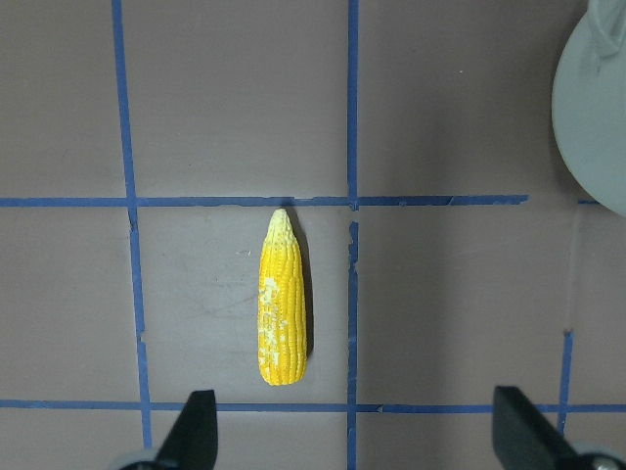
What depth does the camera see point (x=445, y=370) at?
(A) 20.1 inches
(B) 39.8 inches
(A) 20.1 inches
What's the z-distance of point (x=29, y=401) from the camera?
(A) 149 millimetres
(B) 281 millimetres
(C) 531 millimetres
(C) 531 millimetres
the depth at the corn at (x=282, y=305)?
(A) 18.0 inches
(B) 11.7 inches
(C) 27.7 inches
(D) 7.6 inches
(A) 18.0 inches
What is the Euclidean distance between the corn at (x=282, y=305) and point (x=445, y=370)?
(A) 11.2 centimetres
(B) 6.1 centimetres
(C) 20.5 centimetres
(C) 20.5 centimetres
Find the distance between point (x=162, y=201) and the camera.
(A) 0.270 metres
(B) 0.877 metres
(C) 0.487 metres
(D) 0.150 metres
(C) 0.487 metres
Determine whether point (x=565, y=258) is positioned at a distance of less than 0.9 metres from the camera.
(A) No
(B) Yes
(B) Yes
